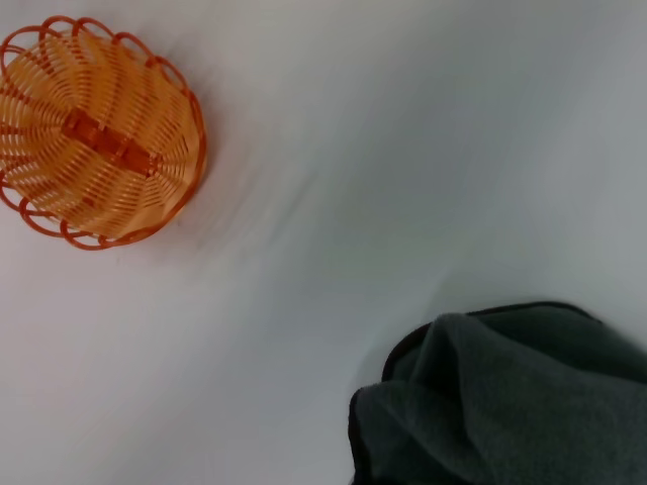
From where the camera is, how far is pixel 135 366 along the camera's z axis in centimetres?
37.3

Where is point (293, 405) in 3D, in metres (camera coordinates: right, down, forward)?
(-0.007, 0.098, 0.363)

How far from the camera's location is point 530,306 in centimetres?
33.2

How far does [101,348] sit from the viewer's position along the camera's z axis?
376 millimetres

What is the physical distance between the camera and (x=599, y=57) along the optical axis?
339mm

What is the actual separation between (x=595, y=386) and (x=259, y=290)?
182 mm

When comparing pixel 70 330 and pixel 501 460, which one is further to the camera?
pixel 70 330

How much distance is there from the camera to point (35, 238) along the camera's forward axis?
1.258 ft

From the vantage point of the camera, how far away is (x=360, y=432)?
1.060 feet

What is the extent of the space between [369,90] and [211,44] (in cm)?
9.5

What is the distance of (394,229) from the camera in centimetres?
35.4

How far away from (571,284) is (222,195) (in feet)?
0.654

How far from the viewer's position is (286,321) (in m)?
0.363

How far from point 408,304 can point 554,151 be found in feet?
0.376

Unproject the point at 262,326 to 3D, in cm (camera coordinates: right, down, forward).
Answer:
(-2.6, 5.2, 36.4)

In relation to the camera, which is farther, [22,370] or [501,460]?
[22,370]

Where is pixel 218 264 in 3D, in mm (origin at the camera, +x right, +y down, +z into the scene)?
(-51, 16, 366)

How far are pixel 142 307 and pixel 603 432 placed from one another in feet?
0.819

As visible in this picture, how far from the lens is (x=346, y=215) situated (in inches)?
14.05

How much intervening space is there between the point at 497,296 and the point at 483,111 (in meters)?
0.102

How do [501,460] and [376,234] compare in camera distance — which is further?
[376,234]
